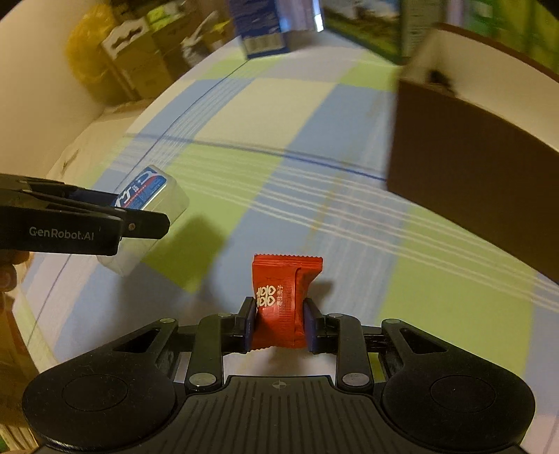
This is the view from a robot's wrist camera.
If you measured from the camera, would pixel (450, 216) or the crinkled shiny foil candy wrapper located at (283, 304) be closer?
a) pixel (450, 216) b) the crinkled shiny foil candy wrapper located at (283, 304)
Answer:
b)
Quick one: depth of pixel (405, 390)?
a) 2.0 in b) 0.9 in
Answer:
a)
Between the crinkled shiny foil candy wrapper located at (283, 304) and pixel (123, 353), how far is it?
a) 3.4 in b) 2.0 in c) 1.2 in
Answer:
a)
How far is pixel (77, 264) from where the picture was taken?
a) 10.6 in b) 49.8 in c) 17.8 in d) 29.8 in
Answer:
a)
